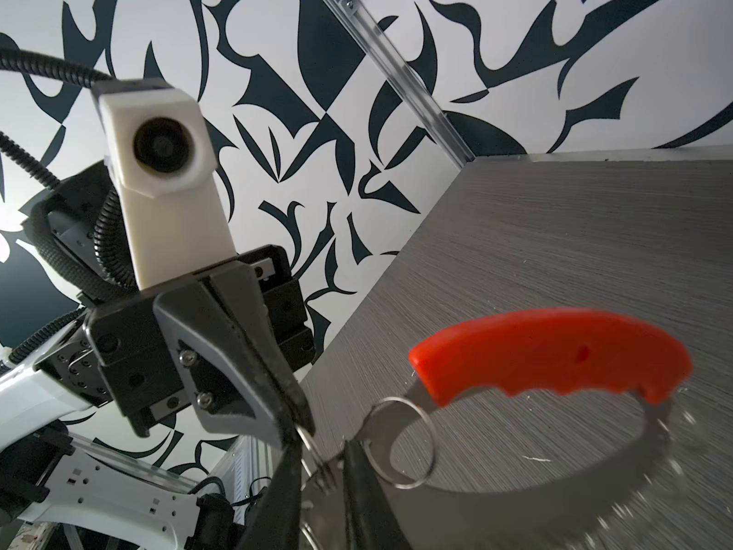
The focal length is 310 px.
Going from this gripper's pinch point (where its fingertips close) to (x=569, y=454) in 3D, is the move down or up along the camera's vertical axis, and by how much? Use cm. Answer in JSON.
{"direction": "down", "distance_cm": 10.1}

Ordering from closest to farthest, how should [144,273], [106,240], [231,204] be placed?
1. [144,273]
2. [106,240]
3. [231,204]

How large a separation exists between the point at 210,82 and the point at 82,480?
60.6cm

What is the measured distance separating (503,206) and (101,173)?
0.542 m

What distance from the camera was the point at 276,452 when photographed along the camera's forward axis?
2.002 ft

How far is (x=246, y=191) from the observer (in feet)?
1.986

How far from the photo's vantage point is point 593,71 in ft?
1.383

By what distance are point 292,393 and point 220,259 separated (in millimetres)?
94

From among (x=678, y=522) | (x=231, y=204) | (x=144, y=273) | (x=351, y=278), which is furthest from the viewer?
(x=351, y=278)

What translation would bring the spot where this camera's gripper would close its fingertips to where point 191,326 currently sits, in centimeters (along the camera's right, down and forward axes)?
(-5.2, -3.3, 1.6)

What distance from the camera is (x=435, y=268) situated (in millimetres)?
585

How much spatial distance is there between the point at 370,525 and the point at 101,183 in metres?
0.209

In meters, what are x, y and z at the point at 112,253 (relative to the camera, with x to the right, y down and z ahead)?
(-0.149, -0.012, 0.160)

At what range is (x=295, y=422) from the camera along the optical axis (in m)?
0.091

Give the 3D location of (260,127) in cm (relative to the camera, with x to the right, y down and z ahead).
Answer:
(-21.2, -27.2, 58.4)

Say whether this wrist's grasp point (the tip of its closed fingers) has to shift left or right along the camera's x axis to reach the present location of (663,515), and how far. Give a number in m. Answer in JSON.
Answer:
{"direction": "right", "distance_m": 0.225}

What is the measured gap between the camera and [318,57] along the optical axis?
0.591m

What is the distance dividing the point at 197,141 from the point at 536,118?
1.865ft

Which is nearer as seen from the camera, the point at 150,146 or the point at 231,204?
the point at 150,146

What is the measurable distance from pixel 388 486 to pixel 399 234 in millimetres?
509

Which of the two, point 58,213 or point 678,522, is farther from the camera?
point 678,522

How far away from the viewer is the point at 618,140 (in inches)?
18.75

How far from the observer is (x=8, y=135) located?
43.2 cm

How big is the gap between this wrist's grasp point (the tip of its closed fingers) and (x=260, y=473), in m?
0.641

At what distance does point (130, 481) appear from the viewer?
362 millimetres

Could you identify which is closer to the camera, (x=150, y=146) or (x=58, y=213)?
(x=150, y=146)

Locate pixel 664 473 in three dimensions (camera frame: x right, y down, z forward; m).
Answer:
(0.219, 0.139, 0.265)
